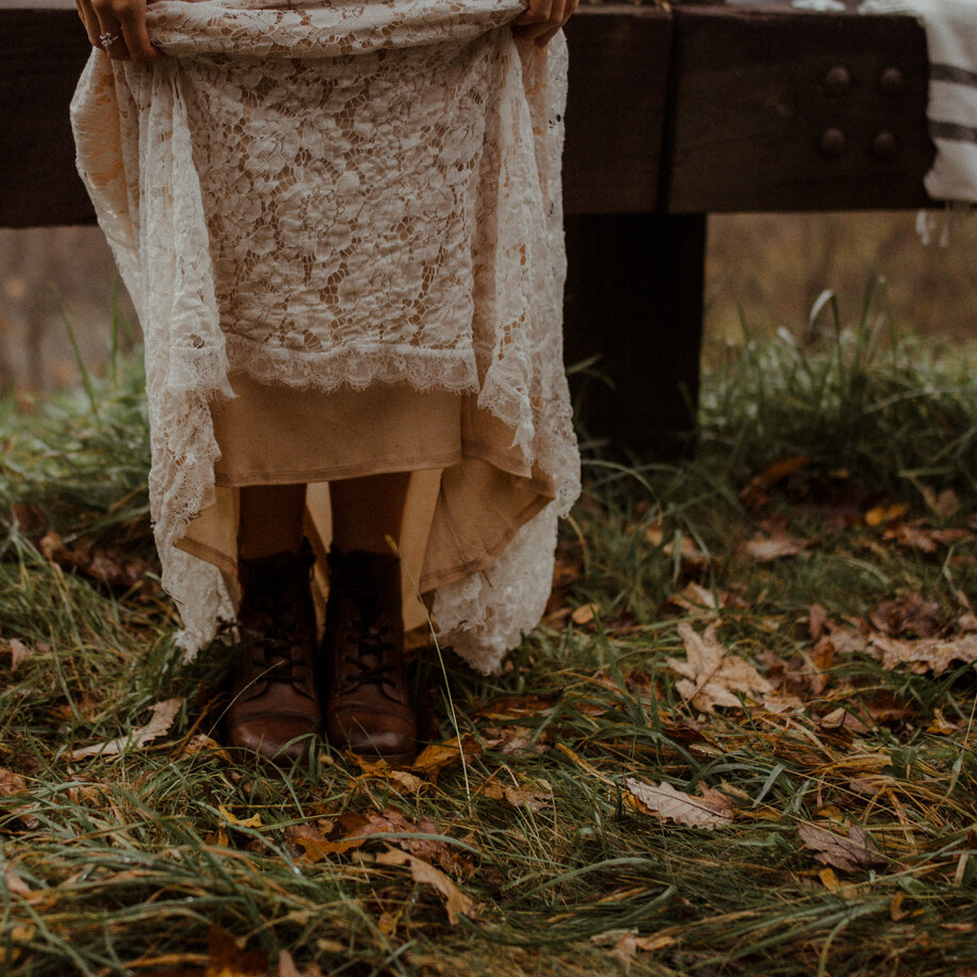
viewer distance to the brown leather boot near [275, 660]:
122 centimeters
